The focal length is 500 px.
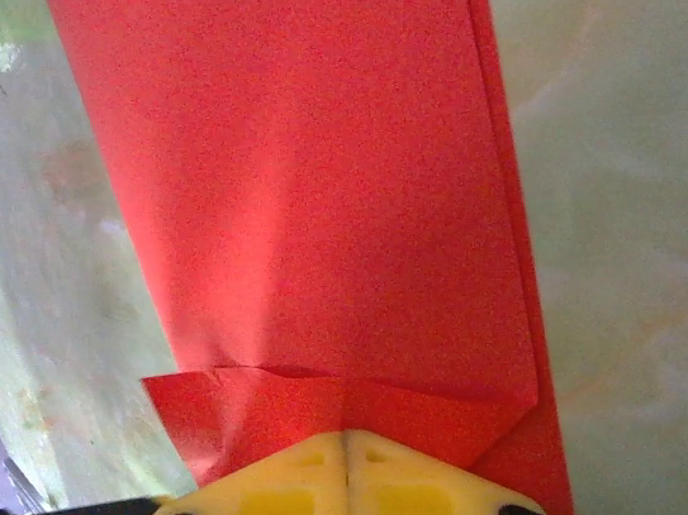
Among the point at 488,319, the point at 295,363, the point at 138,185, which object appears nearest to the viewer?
the point at 488,319

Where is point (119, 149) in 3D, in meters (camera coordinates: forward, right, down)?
(0.118, -0.054, -0.026)

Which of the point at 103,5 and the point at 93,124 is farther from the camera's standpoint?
the point at 93,124

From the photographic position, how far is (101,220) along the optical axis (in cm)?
14.2

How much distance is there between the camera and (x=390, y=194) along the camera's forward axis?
2.69 inches

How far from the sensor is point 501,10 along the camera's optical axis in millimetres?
52

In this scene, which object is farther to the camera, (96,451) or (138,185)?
(96,451)

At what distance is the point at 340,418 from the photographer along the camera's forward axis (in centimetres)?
9.2

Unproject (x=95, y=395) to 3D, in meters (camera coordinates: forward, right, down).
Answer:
(0.210, -0.107, 0.060)

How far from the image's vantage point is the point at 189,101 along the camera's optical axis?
0.093 m

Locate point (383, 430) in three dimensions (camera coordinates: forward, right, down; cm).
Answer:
(8.5, 0.7, 3.0)

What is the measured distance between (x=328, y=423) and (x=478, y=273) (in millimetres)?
47

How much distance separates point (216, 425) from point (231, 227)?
0.183 ft

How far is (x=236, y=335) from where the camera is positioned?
0.108 metres

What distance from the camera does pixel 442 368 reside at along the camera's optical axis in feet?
0.237

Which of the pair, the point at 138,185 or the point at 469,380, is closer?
the point at 469,380

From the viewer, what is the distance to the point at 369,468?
7.4cm

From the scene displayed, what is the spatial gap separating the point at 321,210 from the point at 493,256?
0.029 metres

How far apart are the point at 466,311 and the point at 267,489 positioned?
0.125 ft

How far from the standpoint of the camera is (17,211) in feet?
0.659

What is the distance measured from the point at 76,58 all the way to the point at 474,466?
0.126 metres

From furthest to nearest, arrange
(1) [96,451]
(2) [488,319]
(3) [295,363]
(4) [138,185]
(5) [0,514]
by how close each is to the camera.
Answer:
1. (1) [96,451]
2. (5) [0,514]
3. (4) [138,185]
4. (3) [295,363]
5. (2) [488,319]

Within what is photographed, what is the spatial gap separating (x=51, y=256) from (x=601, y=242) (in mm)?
195
